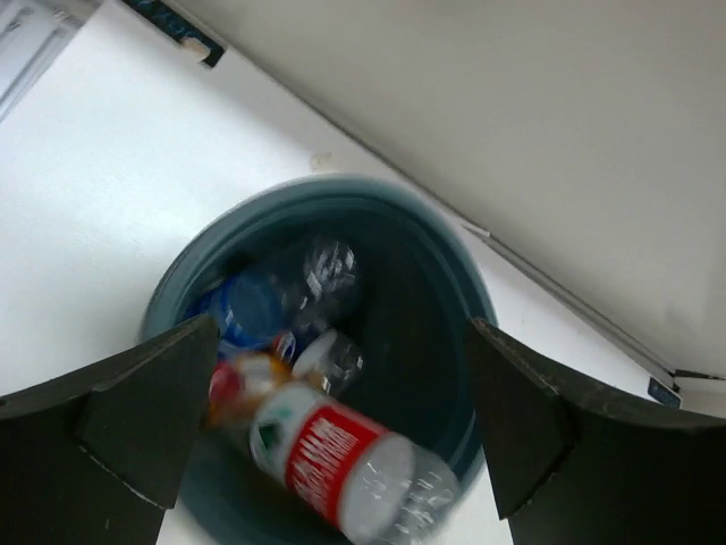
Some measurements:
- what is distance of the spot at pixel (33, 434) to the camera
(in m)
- 0.065 m
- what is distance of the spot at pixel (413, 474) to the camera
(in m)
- 0.242 m
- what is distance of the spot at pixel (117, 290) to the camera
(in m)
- 0.422 m
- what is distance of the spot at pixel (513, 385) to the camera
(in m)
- 0.105 m
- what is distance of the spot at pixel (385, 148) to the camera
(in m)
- 0.572 m
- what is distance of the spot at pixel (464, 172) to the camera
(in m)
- 0.548 m
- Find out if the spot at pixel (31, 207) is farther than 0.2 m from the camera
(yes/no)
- yes
